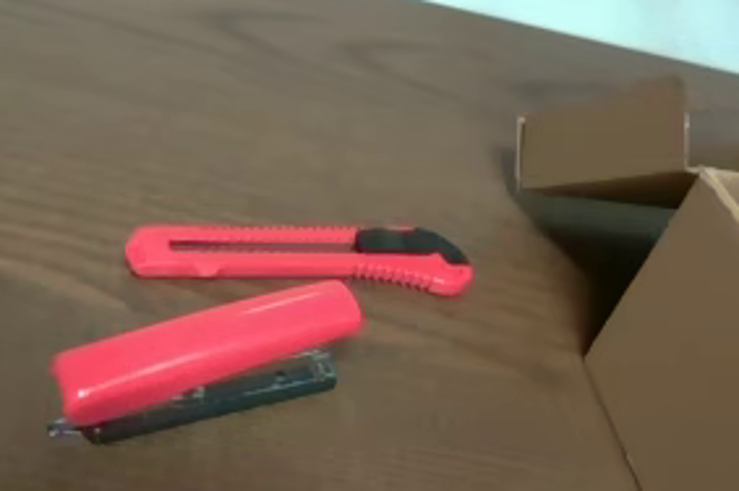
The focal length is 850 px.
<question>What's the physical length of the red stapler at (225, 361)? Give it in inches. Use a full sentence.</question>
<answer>In real life, the red stapler at (225, 361) is about 3.9in long.</answer>
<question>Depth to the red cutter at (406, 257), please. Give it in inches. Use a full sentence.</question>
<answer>The range from the camera to the red cutter at (406, 257) is 14.2in.</answer>
